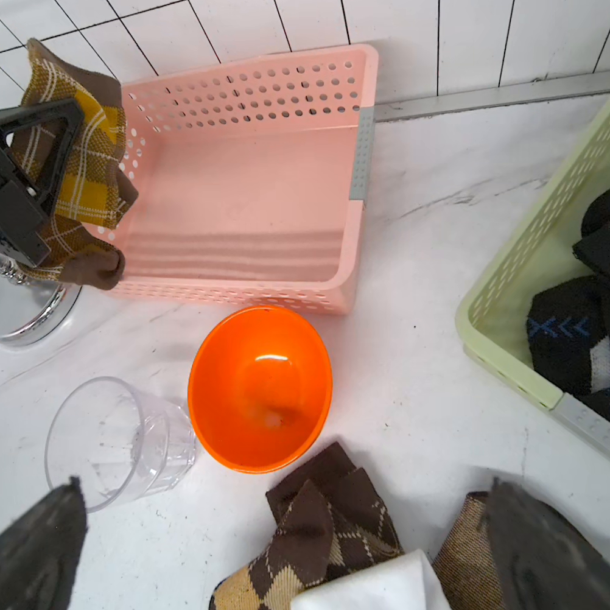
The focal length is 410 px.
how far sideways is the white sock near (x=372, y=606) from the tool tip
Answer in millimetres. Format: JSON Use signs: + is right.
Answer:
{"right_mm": 51}
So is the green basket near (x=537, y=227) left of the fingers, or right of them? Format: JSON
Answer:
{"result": "right"}
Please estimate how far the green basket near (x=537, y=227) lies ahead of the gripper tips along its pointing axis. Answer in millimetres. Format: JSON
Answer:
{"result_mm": 194}
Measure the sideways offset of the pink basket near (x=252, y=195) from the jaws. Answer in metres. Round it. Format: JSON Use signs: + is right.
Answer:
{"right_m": -0.04}
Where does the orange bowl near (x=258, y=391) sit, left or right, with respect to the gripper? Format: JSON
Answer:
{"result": "left"}
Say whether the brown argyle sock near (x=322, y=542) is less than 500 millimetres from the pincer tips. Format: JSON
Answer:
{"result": true}
